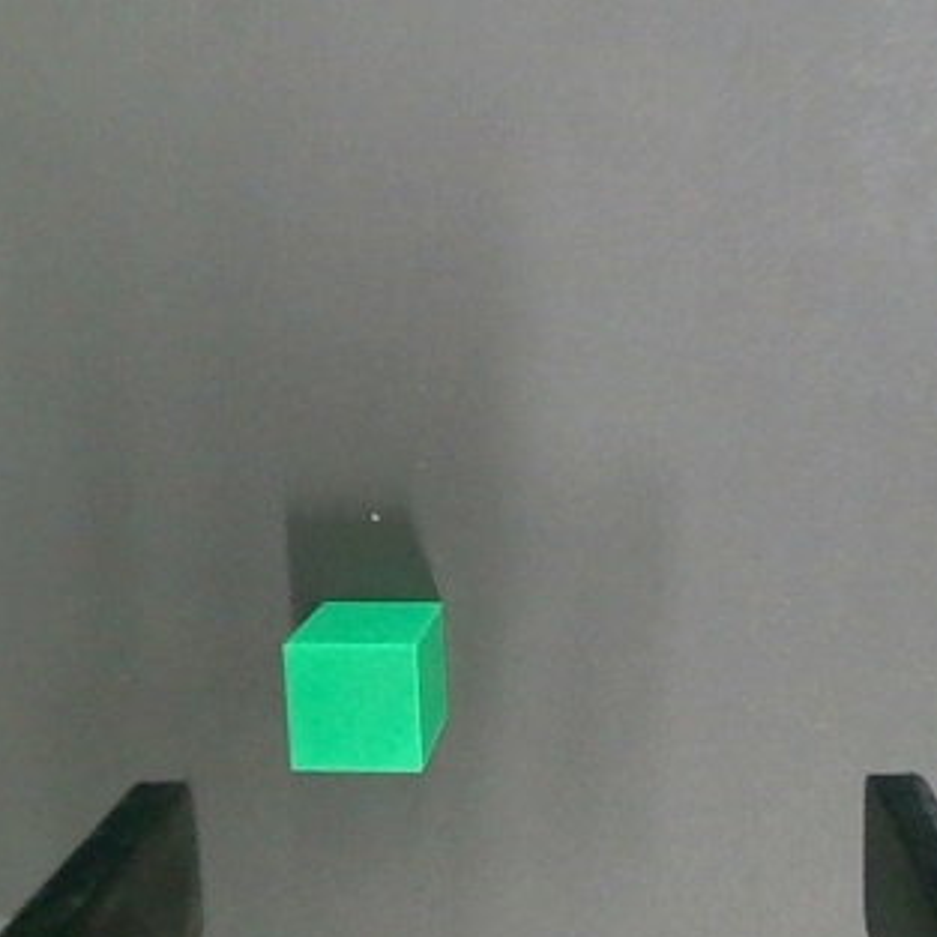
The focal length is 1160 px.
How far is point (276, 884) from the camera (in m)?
0.348
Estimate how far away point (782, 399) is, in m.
0.321
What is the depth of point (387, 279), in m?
0.322
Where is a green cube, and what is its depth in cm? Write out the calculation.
Location: (363, 660)
Endpoints: (363, 603), (363, 770)
Apparent size = 770 - 603 = 167 px
Actual size ≈ 4.6 cm
Distance = focal length * actual size / apparent size = 1160 * 4.6 / 167 = 32.0 cm
